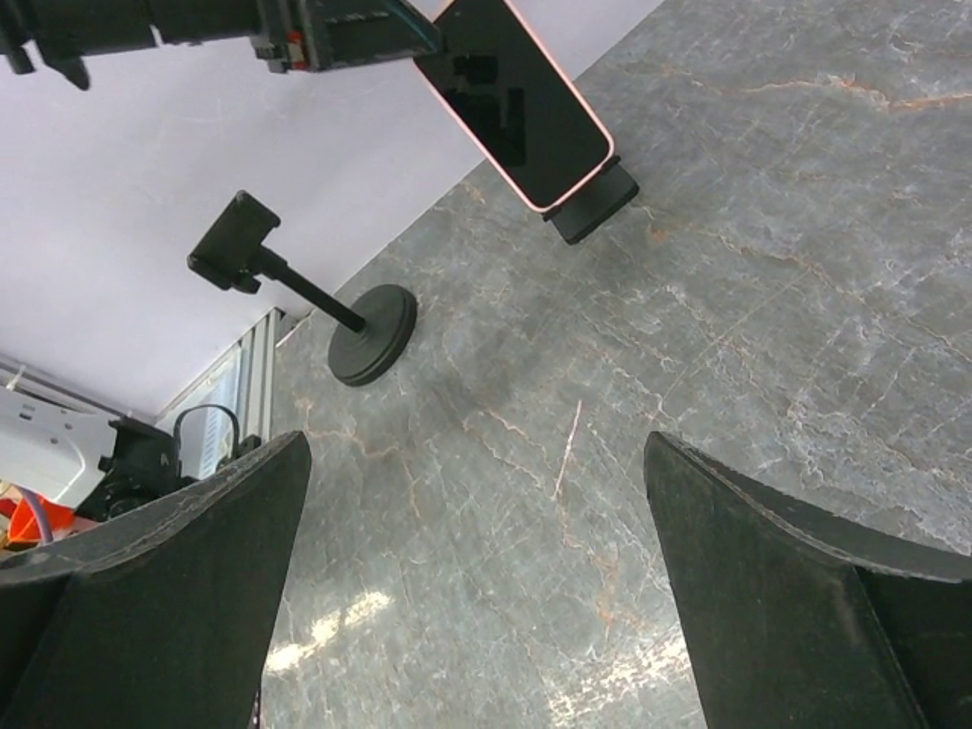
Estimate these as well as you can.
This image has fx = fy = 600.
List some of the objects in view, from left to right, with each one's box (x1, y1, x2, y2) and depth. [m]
black phone stand: [187, 191, 418, 387]; 0.573 m
smartphone: [415, 0, 615, 213]; 0.403 m
black phone stand: [542, 156, 639, 245]; 0.469 m

